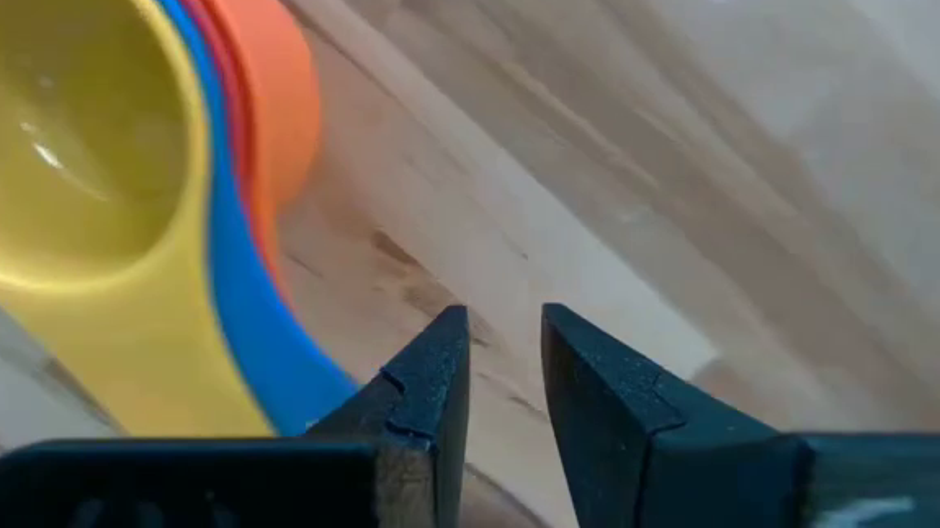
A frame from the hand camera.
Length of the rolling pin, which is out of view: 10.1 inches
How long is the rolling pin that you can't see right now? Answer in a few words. 10.1 inches
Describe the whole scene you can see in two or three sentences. My two dark gripper fingers reach in from the bottom edge, over a surface with a streaky wood-grain pattern. At the left is a nested stack of colourful plastic items that look like measuring cups or scoops, partly cut off by the frame. The rest of the surface in view is mostly bare.
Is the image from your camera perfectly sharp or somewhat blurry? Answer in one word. Blurry
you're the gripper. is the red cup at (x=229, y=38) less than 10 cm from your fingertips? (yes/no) yes
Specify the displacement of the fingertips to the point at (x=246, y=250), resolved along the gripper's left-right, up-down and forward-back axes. 5.2 cm left, 1.7 cm up and 0.1 cm back.
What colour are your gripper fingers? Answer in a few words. Dark, nearly black
